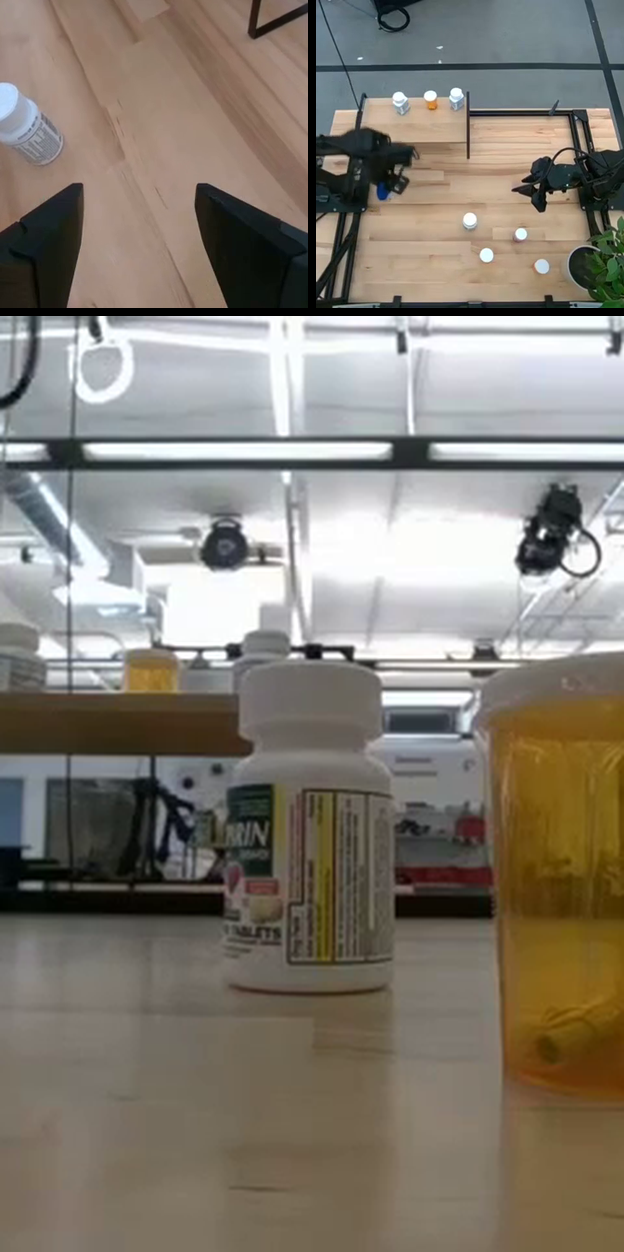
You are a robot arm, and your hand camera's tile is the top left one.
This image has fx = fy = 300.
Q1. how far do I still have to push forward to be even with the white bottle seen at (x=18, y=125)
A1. Approximately 16.5 centimeters.

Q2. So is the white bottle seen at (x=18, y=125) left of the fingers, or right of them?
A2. Looks like left.

